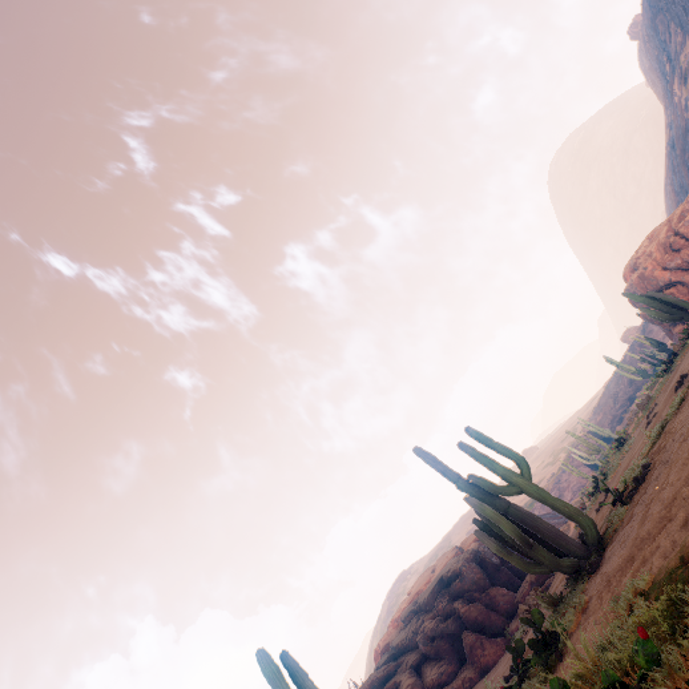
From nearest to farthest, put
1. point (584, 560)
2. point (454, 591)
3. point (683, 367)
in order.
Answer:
point (584, 560) < point (683, 367) < point (454, 591)

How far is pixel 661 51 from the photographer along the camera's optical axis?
2478 inches

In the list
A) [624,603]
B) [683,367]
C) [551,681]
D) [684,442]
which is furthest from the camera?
[683,367]

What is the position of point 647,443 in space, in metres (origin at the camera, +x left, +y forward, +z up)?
(-7.53, 10.96, -2.46)

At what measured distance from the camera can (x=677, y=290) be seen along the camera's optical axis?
25898mm

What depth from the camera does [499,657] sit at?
1514 cm

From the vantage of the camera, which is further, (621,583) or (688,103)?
(688,103)

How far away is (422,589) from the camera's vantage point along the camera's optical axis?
875 inches

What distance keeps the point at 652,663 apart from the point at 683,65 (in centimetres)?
7456

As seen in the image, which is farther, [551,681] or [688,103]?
[688,103]

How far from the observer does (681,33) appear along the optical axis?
5512 centimetres

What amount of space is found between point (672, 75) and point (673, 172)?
12.4m

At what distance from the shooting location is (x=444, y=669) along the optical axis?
16.3 metres

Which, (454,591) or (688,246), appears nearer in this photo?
(454,591)

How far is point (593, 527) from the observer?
7.96 m

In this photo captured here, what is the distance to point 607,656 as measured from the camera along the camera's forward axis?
2790mm

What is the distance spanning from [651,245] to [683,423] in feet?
83.1

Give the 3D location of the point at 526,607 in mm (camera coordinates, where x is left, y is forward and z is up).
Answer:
(-5562, 13370, -8062)

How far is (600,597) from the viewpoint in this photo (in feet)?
17.1

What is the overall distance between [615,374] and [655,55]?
48.1m

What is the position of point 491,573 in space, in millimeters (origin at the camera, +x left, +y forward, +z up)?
(-6173, 18267, -9656)

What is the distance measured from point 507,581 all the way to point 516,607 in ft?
6.36

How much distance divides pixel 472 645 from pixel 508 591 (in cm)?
253
